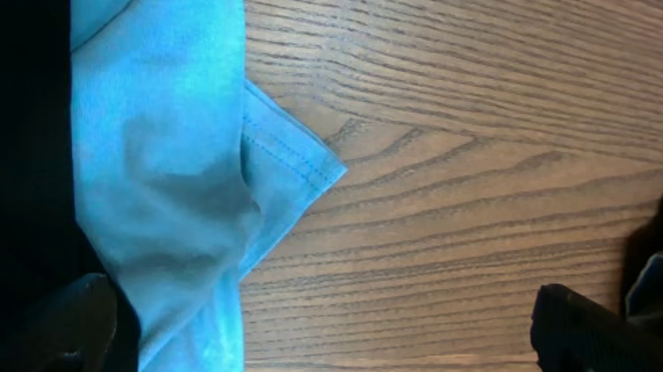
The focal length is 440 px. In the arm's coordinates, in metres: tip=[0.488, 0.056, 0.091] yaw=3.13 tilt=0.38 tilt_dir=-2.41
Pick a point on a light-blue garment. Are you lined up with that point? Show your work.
Light-blue garment: at (203, 169)
Where the gripper would land: (261, 183)
Error right in the image ≈ -0.023 m
Error up in the image ≈ 0.010 m
Image right, in the arm's axes = (cos(yaw), sin(yaw)) = (cos(3.13), sin(3.13)) = (-1.000, 0.012)
Image up, in the arm's axes = (-sin(yaw), cos(yaw)) = (-0.012, -1.000)
Move = error right * image right + error up * image up = -0.023 * (-1.000, 0.012) + 0.010 * (-0.012, -1.000) = (0.023, -0.010) m
New position = tip + move = (0.488, 0.056) + (0.023, -0.010) = (0.511, 0.046) m
Distance to move = sqrt(0.023^2 + (-0.010)^2) = 0.025 m
Lined up (within 0.02 m)? 0.025 >= 0.02, so no
